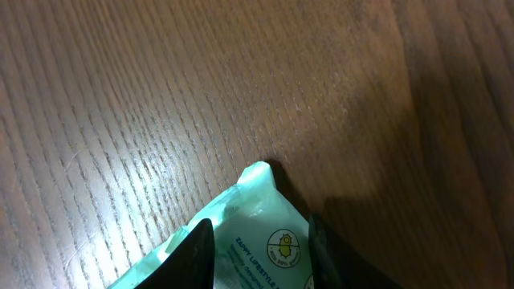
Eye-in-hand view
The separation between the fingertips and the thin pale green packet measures 5 millimeters.
